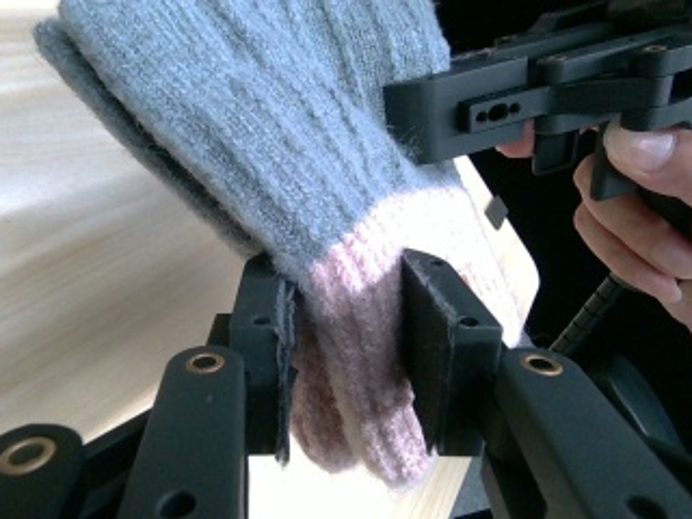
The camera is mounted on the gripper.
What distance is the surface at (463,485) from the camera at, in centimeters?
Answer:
28.5 cm.
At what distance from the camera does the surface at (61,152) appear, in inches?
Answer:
7.2 in.
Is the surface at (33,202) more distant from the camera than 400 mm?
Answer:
Nope.
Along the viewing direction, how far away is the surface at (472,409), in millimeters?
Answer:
75 mm.
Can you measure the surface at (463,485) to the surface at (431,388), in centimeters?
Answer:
24.2 cm.
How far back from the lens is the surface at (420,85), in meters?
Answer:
0.127 m.
